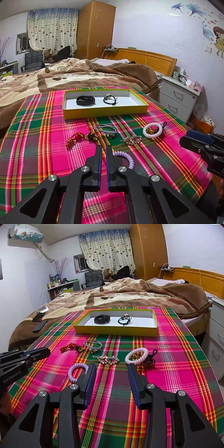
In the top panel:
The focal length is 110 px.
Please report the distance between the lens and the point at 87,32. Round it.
I'd estimate 162 cm.
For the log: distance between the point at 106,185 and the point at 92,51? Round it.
Just about 222 cm.
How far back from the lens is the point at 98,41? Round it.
It's about 182 cm away.
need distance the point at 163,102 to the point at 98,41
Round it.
It's about 176 cm.
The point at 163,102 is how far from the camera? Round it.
Approximately 97 cm.
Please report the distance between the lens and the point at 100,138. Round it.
Depth: 24 cm.
